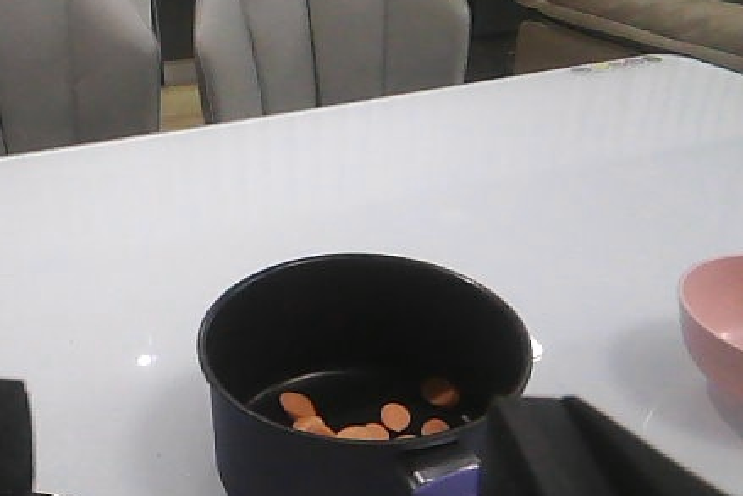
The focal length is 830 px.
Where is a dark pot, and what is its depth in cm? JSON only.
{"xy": [349, 332], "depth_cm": 51.9}
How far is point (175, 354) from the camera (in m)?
0.57
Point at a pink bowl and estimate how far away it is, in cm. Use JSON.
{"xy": [740, 302], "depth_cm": 54.2}
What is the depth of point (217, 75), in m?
1.25
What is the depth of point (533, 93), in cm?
99.6
